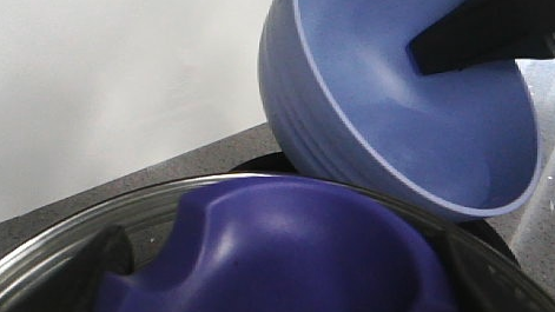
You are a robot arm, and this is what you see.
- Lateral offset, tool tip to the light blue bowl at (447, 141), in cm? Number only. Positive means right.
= 9.0
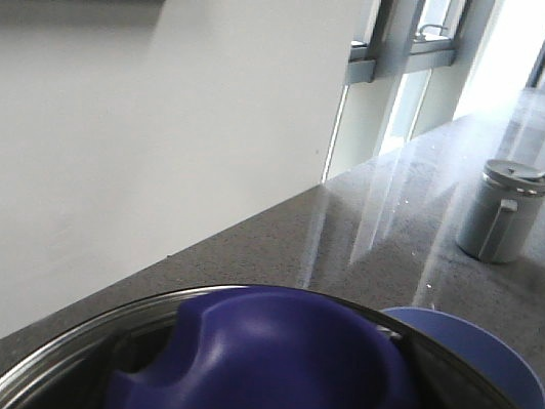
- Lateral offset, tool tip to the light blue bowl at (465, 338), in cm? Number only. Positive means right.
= 18.8
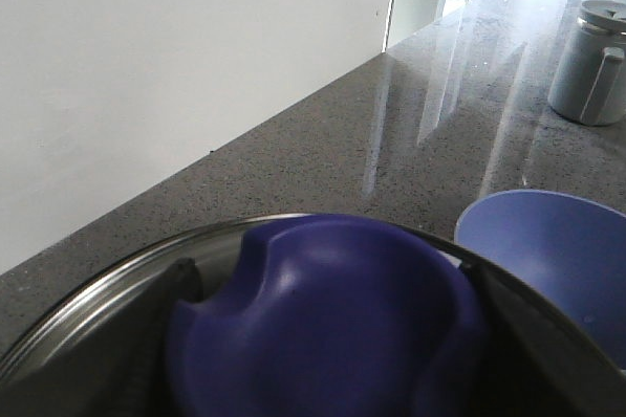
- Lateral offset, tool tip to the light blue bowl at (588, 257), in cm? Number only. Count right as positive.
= 19.0
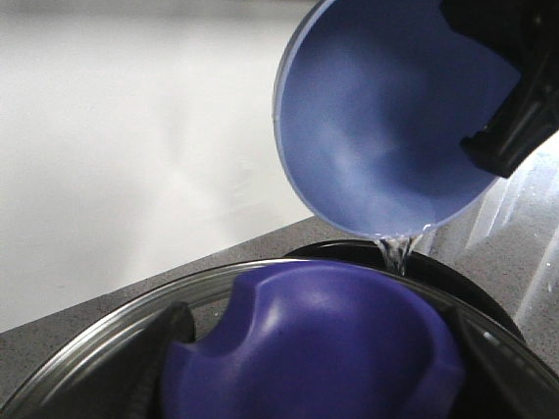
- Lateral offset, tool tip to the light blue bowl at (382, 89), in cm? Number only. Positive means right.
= 4.4
